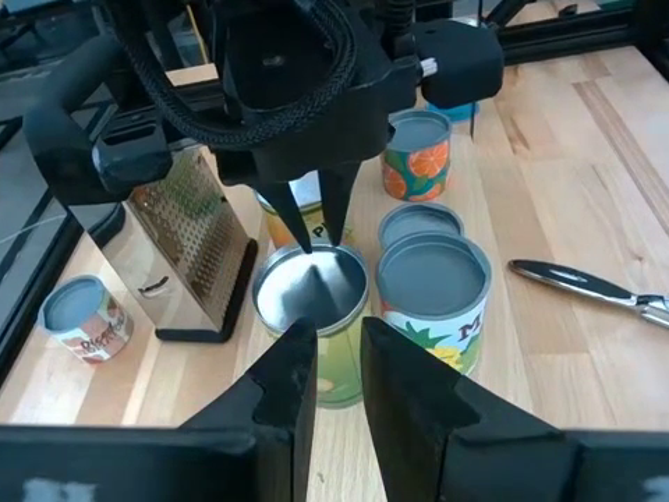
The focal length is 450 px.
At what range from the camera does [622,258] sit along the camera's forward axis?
40.7 centimetres

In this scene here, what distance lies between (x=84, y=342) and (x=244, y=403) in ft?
1.290

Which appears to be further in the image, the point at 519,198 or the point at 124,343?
the point at 519,198

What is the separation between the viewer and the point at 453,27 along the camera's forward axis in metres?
0.208

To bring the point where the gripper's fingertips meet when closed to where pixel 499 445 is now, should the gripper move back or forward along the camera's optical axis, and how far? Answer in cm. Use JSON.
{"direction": "back", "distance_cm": 6.1}

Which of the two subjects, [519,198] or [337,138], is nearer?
[337,138]

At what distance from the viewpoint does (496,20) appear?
2.021ft

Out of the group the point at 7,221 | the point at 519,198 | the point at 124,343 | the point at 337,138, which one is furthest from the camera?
the point at 7,221

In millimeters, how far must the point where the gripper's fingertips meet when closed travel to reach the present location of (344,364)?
162

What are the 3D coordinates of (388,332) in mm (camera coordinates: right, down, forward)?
(11, 17, 98)

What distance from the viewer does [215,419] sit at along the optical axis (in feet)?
0.194

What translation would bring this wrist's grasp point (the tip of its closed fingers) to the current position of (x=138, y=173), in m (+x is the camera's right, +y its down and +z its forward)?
(-0.086, -0.054, 0.081)

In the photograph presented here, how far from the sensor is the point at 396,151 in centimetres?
39.1

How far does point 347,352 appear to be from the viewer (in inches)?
10.18

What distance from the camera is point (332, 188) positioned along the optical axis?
0.240 meters

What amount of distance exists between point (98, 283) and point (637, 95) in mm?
624

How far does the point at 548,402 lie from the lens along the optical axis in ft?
1.095

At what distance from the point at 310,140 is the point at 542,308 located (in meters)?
0.305

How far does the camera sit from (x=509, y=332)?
0.327 meters

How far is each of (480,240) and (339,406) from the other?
18.2cm

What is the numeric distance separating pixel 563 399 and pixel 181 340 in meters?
0.318

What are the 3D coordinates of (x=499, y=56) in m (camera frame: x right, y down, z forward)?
(0.070, -0.083, 0.199)

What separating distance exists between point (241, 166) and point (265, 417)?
0.512 ft

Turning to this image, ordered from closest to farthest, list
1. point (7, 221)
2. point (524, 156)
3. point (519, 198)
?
point (519, 198)
point (524, 156)
point (7, 221)

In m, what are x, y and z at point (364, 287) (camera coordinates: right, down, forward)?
(0.016, 0.021, 0.257)

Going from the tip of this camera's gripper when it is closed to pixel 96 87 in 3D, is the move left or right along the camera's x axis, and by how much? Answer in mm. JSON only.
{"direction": "left", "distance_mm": 157}
